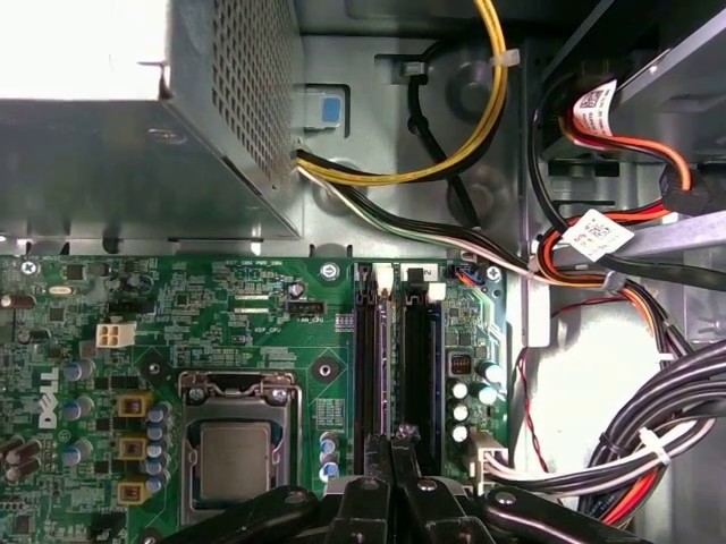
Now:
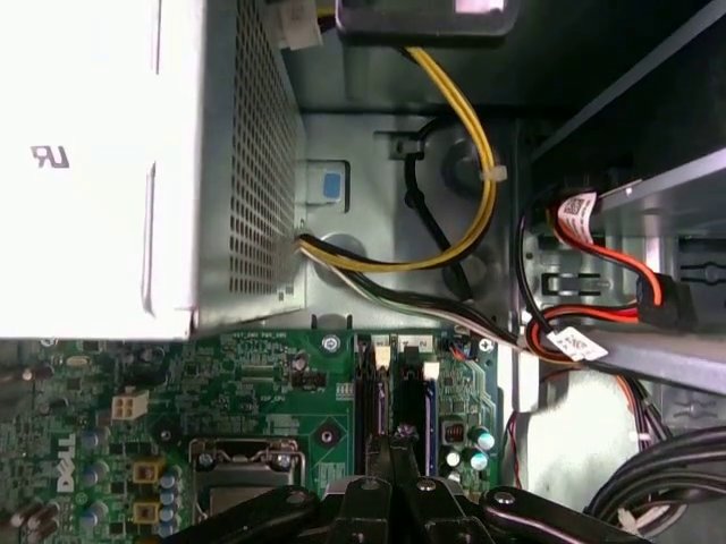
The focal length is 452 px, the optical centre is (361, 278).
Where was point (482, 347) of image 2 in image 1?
[490, 275]
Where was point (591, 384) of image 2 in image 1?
[606, 320]
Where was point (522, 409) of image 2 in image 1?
[532, 344]
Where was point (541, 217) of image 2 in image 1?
[553, 131]
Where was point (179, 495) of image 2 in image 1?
[168, 433]
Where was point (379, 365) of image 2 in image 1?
[381, 288]
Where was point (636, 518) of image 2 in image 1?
[660, 437]
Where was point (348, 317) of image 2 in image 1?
[348, 247]
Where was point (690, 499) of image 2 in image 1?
[719, 412]
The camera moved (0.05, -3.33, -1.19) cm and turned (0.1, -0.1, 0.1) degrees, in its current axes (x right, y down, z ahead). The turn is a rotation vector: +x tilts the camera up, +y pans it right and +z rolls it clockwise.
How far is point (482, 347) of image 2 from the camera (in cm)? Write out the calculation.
Match in image 1: (490, 275)
Lens distortion: small
Without the rotation = (490, 275) rotated by (-0.1, 0.1, -0.1) degrees = (491, 276)
Shift in y = 276 - 347 = -71 px
Pixels from centre = 276 - 278 = -2 px
Depth = (focal length × move down - pixels from centre × move ahead) / shift = (452 × (-3.33) - (-2) × (-1.19)) / (-71) = (-1505.16 - 2.38) / (-71) = -1507.54 / (-71) = 21.2 cm
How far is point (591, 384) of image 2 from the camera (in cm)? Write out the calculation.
Match in image 1: (606, 320)
Lens distortion: small
Without the rotation = (606, 320) rotated by (-0.1, 0.1, -0.1) degrees = (607, 320)
Shift in y = 320 - 384 = -64 px
Pixels from centre = 320 - 278 = 42 px
Depth = (focal length × move down - pixels from centre × move ahead) / shift = (452 × (-3.33) - 42 × (-1.19)) / (-64) = (-1505.16 - (-49.98)) / (-64) = -1455.18 / (-64) = 22.7 cm
